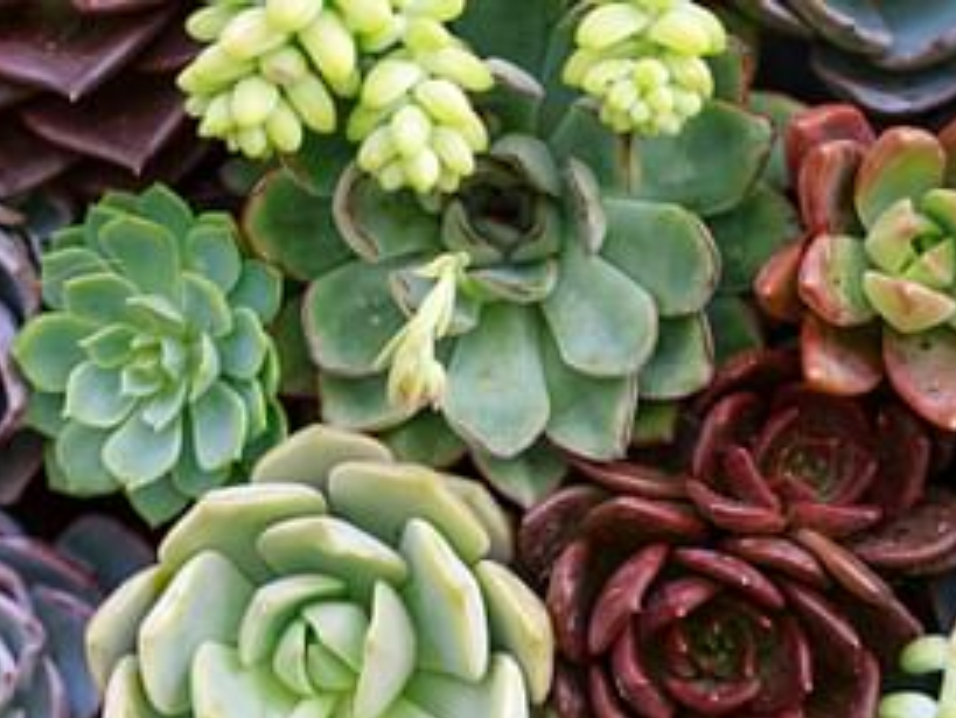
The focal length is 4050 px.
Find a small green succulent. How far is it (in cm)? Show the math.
Pixel: (152, 355)
Opposite edges: (152, 520), (155, 187)
Apparent size = √((155 − 152)² + (520 − 187)²) = 333 px
Real size ≈ 7.2 cm
Distance from the camera = focal length × real size / apparent size = 4050 × 7.2 / 333 = 87.6 cm
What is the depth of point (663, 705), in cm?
85.7
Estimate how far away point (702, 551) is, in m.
0.852
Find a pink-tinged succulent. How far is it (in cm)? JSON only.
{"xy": [919, 264], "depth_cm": 85.9}
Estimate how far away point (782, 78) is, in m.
0.889
